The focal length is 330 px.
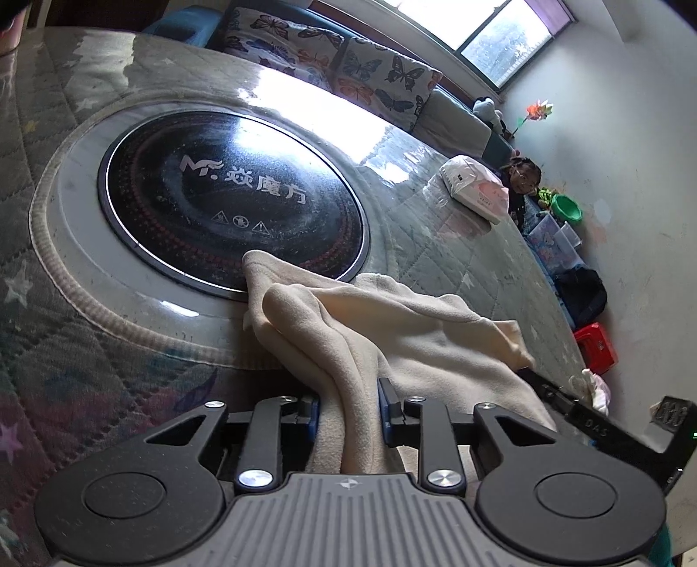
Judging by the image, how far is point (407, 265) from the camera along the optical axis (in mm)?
296

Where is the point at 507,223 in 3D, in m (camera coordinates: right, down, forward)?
(0.338, -0.178, 0.624)

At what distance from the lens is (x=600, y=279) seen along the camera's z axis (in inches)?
64.94

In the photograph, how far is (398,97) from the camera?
1.612 metres

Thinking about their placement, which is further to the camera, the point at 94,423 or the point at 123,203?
the point at 123,203

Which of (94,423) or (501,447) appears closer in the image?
(501,447)

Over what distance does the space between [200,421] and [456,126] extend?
2291 millimetres

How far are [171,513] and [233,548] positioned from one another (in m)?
0.015

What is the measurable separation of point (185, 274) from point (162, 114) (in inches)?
7.53

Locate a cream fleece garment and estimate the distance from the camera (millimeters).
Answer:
(392, 332), 201 millimeters

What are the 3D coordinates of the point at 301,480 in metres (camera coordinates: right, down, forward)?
(-0.010, 0.037, 0.061)

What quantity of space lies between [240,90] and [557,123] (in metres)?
2.847

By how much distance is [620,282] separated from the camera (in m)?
1.618

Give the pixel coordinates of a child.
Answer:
(525,179)

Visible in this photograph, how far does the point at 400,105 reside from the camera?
5.419 feet

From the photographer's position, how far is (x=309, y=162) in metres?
0.310

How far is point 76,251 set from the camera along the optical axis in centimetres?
13.1

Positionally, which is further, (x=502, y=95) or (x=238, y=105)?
(x=502, y=95)

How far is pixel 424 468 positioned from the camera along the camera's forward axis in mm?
66

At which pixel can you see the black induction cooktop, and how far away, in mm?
[227,205], 217 mm
